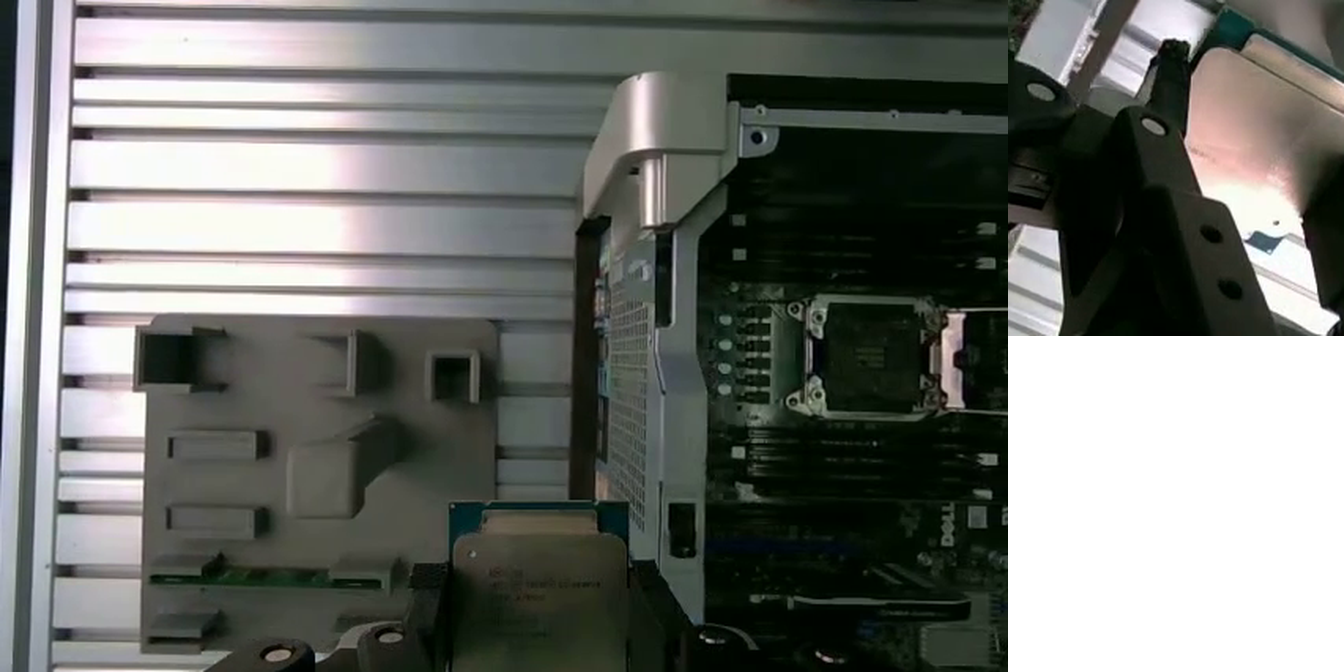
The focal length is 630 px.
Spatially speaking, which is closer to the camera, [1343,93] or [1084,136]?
[1084,136]

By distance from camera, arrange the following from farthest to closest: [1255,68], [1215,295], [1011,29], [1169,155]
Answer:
[1011,29] → [1255,68] → [1169,155] → [1215,295]

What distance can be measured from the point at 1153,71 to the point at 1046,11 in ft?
0.29

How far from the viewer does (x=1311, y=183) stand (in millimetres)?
149

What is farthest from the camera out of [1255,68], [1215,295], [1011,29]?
[1011,29]

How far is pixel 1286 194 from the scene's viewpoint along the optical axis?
151 mm

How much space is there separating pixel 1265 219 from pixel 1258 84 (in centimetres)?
3.7

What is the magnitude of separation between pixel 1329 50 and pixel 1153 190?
0.32 metres

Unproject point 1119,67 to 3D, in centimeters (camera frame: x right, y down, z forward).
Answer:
(-3.6, -6.4, 40.4)

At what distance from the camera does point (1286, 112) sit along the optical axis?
5.51 inches

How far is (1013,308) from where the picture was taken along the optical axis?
524 millimetres

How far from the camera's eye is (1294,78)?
0.450 ft

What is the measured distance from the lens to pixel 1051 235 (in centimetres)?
48.1

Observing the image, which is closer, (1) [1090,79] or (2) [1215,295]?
(2) [1215,295]

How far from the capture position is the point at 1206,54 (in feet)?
0.44

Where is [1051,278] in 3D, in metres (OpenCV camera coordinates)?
(-0.098, 0.088, 0.504)

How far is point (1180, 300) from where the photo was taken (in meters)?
0.07

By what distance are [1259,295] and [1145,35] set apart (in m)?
0.33

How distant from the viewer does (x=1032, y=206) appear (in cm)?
10.6

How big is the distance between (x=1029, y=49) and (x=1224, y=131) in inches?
4.00

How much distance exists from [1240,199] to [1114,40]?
0.24m

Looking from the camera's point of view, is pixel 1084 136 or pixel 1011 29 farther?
pixel 1011 29

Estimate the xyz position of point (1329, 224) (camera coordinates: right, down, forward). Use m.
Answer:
(0.036, 0.013, 0.144)
